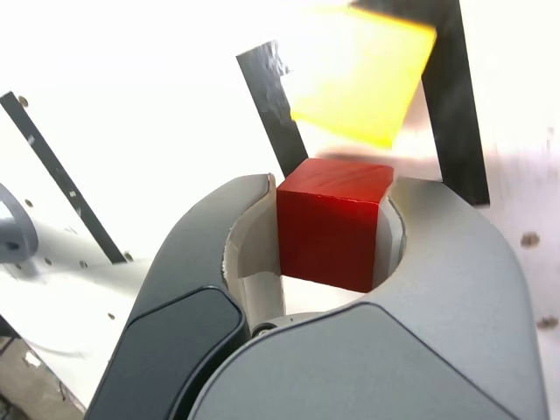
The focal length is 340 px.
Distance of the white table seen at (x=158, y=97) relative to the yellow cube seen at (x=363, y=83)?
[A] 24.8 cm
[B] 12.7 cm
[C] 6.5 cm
[B]

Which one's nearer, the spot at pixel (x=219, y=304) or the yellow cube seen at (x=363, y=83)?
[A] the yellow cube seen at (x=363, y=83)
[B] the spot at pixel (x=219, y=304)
[B]

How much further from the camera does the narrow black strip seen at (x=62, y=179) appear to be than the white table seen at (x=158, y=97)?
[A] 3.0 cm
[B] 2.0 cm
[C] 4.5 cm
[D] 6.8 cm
[D]

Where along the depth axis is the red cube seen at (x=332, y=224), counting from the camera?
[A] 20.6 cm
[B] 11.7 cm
[B]

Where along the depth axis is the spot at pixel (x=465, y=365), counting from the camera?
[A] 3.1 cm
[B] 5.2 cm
[B]

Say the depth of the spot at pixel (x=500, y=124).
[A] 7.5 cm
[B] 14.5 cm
[B]

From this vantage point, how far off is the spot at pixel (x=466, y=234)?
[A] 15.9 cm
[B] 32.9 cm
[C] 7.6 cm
[C]

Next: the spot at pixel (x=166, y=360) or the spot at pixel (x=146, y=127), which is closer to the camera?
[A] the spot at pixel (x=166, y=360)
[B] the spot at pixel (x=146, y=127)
[A]

